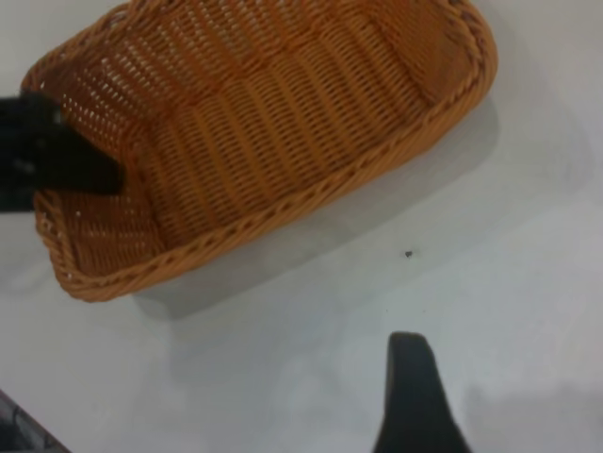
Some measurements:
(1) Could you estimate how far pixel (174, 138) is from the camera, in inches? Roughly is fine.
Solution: 17 in
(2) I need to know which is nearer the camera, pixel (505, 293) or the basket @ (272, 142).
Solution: pixel (505, 293)
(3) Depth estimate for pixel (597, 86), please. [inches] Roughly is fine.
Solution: 15 in
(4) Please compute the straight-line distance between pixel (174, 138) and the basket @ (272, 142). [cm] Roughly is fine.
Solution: 8 cm
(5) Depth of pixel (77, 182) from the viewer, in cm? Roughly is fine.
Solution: 35 cm
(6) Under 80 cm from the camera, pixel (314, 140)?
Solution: yes
